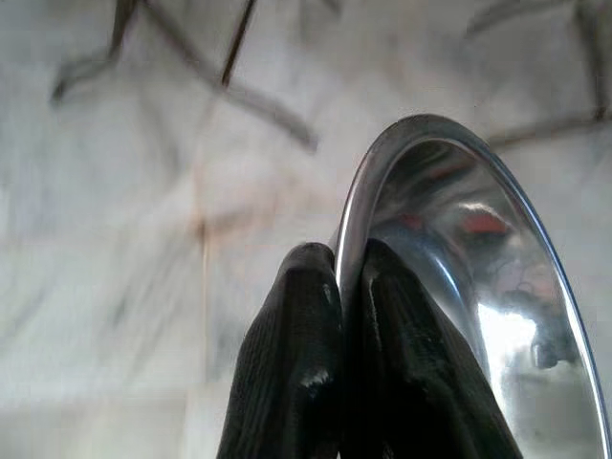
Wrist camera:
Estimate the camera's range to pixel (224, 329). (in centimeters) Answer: 72.1 cm.
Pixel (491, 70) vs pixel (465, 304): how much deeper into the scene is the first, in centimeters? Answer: 77.6 cm.
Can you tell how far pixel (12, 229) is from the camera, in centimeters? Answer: 81.9 cm.
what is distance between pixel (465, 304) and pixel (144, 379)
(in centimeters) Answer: 65.5 cm.
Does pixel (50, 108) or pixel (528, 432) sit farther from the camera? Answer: Pixel (50, 108).
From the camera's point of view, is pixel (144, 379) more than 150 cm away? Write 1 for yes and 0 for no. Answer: 0
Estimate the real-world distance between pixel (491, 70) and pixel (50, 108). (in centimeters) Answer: 108.9 cm.
